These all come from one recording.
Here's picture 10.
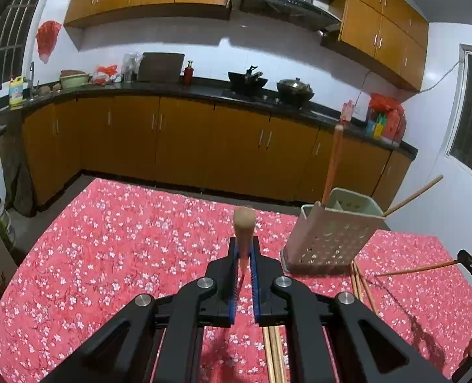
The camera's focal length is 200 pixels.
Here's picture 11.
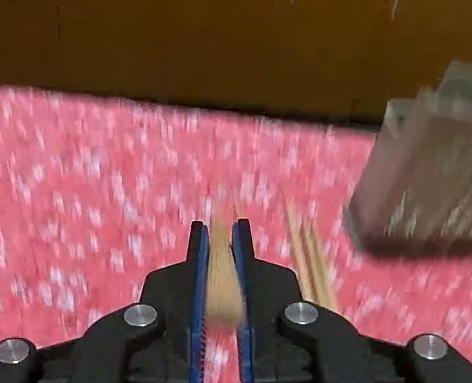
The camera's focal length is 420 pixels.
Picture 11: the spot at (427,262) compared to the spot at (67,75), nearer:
The spot at (427,262).
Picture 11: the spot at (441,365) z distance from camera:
0.06 metres.
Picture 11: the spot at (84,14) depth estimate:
1.24 metres.
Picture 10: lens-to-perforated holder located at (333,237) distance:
0.27 metres.
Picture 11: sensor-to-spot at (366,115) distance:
1.62 metres.
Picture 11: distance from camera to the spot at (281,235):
0.33 metres.
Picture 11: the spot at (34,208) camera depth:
0.30 metres.
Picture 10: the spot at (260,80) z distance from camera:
1.32 metres.
